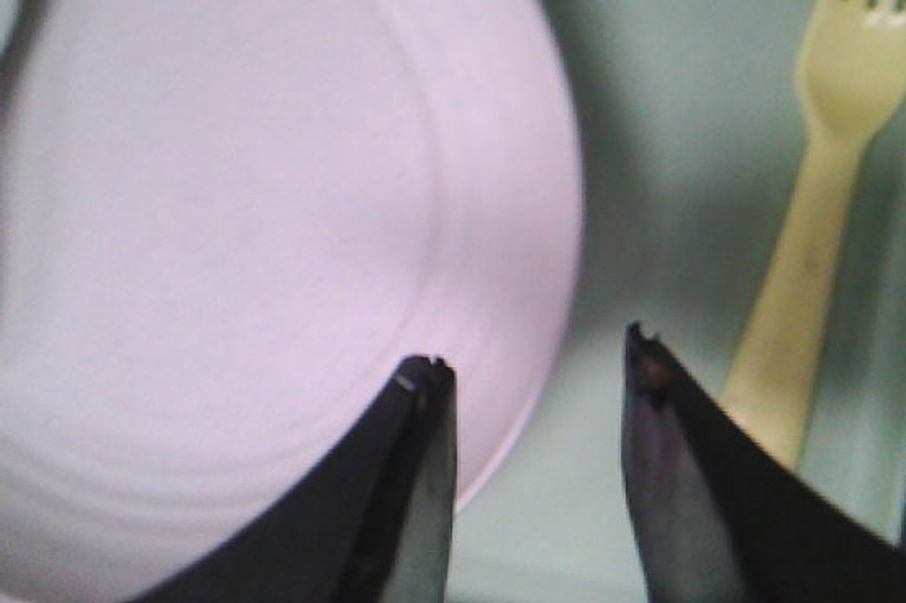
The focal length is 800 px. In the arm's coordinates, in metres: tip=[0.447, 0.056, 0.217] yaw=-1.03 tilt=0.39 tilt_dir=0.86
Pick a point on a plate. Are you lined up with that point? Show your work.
Plate: at (289, 167)
Spot straight below the gripper: (584, 314)
Error right in the picture ≈ -0.077 m
Error up in the picture ≈ 0.041 m
Picture right, in the arm's axes = (cos(yaw), sin(yaw)) = (cos(-1.03), sin(-1.03)) = (0.515, -0.857)
Picture up, in the arm's axes = (-sin(yaw), cos(yaw)) = (0.857, 0.515)
Move = error right * picture right + error up * picture up = -0.077 * (0.515, -0.857) + 0.041 * (0.857, 0.515) = (-0.005, 0.087) m
Goal = tip + move = (0.447, 0.056) + (-0.005, 0.087) = (0.442, 0.143) m
Length of the move = sqrt((-0.005)^2 + 0.087^2) = 0.087 m
Lined up (within 0.02 m)? 0.087 >= 0.02, so no
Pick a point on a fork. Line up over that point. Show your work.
Fork: at (860, 45)
Spot straight below the gripper: (584, 314)
Error right in the picture ≈ 0.069 m
Error up in the picture ≈ 0.067 m
Picture right, in the arm's axes = (cos(yaw), sin(yaw)) = (cos(-1.03), sin(-1.03)) = (0.515, -0.857)
Picture up, in the arm's axes = (-sin(yaw), cos(yaw)) = (0.857, 0.515)
Move = error right * picture right + error up * picture up = 0.069 * (0.515, -0.857) + 0.067 * (0.857, 0.515) = (0.093, -0.025) m
Goal = tip + move = (0.447, 0.056) + (0.093, -0.025) = (0.540, 0.031) m
Length of the move = sqrt(0.093^2 + (-0.025)^2) = 0.096 m
Lined up already (within 0.02 m)? 0.096 >= 0.02, so no
